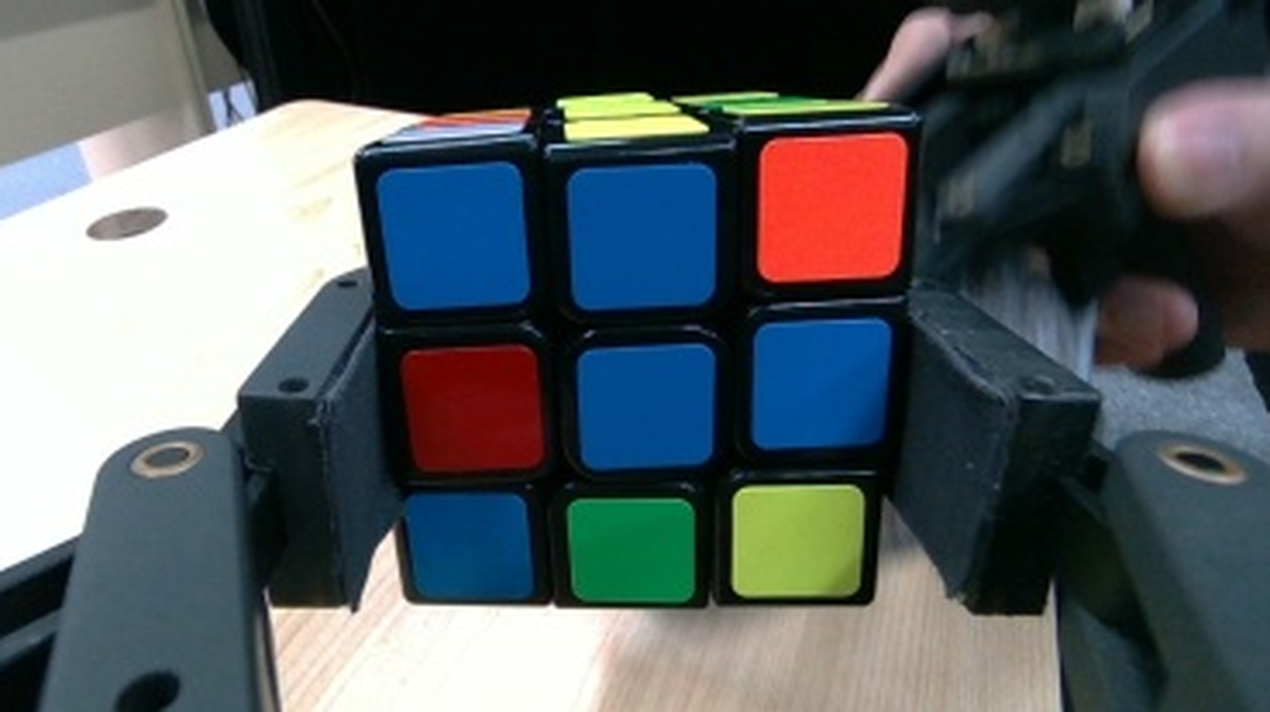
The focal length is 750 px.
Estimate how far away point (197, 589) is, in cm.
5.4
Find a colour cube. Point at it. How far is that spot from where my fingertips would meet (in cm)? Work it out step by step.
Where the fingertips would meet: at (617, 345), depth: about 11.2 cm
Colour cube: at (638, 249), depth: about 8.0 cm
Ahead = object depth - fingertip depth = 8.0 - 11.2 = -3.2 cm
Right of the fingertips: about -0.1 cm
Down from the fingertips: about -1.2 cm
Total distance = sqrt(ahead^2 + right^2 + down^2) = sqrt((-3.2)^2 + (-0.1)^2 + (-1.2)^2) = 3.4 cm
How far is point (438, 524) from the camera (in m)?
0.09
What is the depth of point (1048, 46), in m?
0.18
